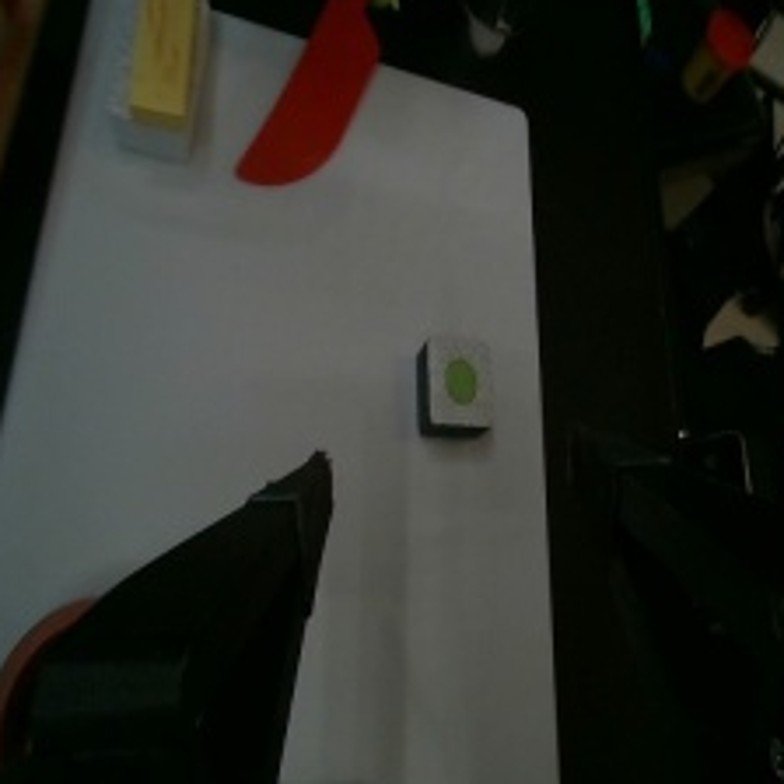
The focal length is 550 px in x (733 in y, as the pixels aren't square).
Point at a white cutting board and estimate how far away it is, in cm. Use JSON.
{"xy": [194, 334], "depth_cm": 27.9}
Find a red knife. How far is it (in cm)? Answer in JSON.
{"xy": [316, 103], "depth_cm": 33.4}
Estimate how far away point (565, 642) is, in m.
0.304
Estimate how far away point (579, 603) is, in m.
0.312
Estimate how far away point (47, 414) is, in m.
0.249
